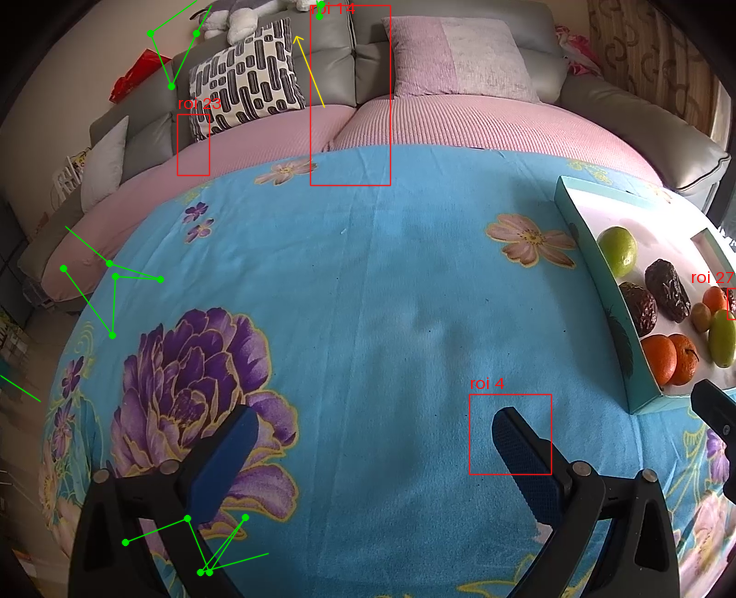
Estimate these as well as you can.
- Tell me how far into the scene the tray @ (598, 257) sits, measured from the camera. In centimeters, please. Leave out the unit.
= 15.7
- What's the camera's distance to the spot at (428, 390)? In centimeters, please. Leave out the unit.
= 14.6
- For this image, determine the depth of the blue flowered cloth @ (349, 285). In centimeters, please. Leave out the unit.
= 19.8
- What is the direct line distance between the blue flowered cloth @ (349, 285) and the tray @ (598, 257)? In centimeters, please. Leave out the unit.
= 19.1
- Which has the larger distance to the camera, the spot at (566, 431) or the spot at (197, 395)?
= spot at (197, 395)
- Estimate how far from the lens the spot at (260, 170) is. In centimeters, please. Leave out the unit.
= 35.1
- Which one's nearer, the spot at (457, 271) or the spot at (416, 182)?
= spot at (457, 271)
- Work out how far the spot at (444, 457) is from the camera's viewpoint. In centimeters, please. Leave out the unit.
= 12.4
